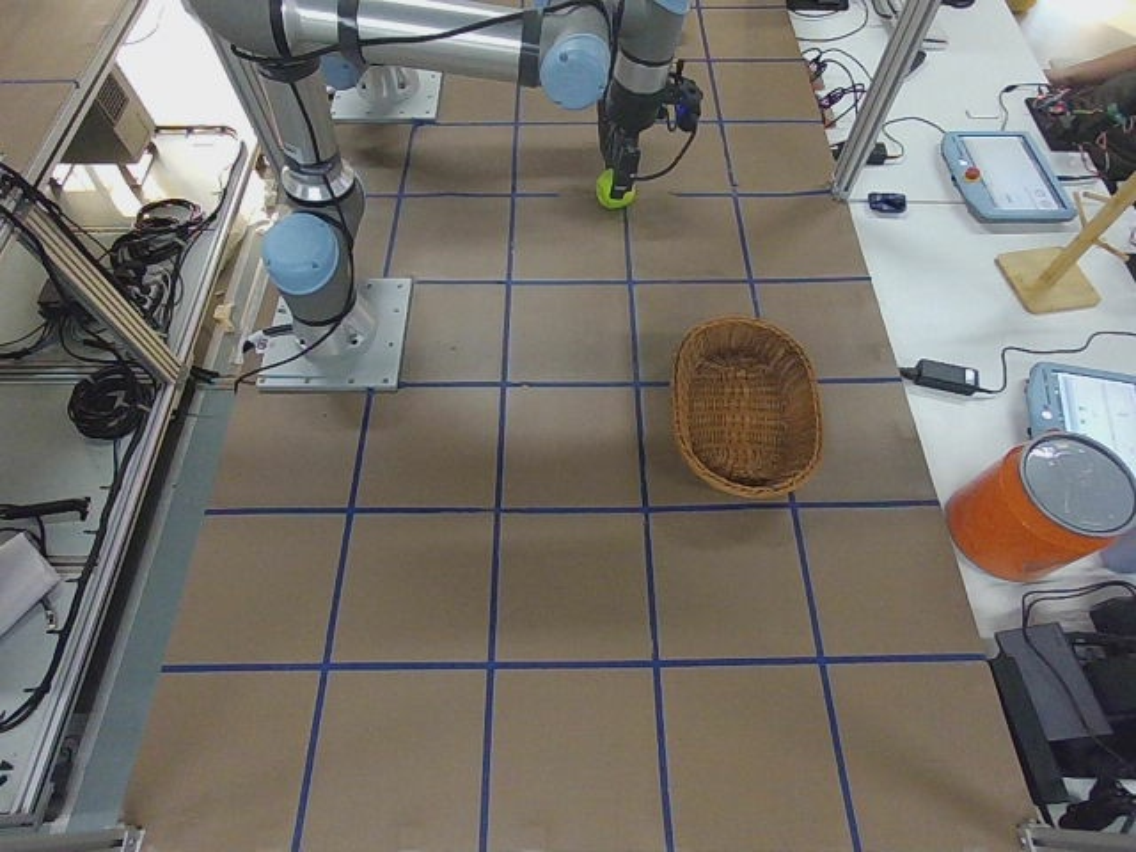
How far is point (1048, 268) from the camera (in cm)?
136.3
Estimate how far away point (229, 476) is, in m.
1.094
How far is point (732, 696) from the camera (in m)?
0.925
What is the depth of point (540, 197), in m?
1.420
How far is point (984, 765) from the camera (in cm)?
87.5
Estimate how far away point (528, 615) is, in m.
0.983
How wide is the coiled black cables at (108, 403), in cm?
20.3
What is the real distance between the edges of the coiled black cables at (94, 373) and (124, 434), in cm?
23.4
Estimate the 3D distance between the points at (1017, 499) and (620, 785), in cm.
69.3
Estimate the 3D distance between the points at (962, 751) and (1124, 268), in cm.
113.9
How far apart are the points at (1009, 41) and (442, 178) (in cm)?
164.0
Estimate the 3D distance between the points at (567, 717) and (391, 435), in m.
0.541
